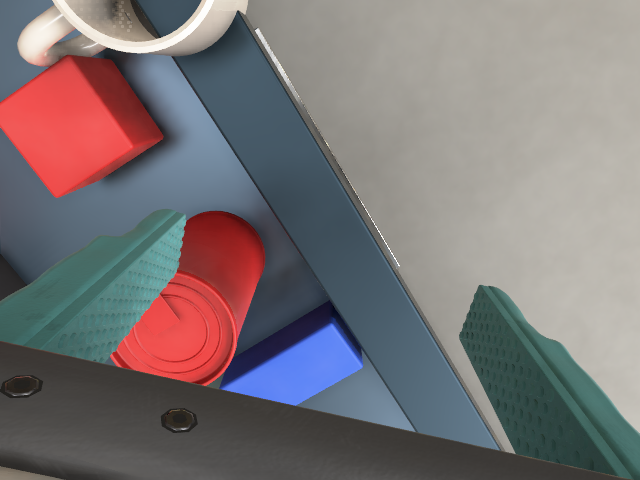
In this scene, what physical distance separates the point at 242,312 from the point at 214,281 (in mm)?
25

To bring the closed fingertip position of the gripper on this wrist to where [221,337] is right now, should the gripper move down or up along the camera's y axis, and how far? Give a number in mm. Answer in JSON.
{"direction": "down", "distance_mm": 28}

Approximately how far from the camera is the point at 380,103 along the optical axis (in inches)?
44.88

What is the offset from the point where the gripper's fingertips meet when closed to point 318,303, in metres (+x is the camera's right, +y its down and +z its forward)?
(-0.004, 0.026, 0.126)

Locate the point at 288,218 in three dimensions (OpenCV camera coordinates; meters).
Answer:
(-0.017, -0.012, 0.264)

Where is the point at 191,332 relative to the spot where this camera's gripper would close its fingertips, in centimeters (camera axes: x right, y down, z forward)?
(-5.8, 2.5, 2.6)

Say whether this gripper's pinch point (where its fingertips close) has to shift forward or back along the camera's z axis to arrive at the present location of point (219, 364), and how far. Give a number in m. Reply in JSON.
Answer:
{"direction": "forward", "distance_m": 0.031}

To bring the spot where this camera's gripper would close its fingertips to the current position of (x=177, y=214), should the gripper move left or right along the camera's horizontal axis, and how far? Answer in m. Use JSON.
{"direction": "left", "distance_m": 0.053}

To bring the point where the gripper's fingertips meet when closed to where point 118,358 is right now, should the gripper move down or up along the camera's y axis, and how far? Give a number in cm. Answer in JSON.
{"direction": "down", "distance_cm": 3.7}

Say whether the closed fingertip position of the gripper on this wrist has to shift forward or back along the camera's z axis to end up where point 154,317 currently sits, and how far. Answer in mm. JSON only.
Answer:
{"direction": "forward", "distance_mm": 22}

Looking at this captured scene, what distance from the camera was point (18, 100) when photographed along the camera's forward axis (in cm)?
23.0

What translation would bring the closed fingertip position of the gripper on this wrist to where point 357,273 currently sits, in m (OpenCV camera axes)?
(0.018, 0.004, 0.087)

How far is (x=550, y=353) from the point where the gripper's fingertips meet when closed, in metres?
0.08

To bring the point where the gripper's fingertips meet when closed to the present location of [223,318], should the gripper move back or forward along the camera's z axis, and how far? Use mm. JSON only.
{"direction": "forward", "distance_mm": 24}

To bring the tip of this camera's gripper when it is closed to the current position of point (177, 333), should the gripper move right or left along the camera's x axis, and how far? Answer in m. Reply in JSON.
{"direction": "left", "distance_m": 0.064}

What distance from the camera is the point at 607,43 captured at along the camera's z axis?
1.09 m

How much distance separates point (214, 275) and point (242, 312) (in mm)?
24

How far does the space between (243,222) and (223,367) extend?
0.339ft

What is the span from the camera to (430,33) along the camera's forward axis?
1.09m

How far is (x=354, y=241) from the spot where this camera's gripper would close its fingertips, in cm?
8.5
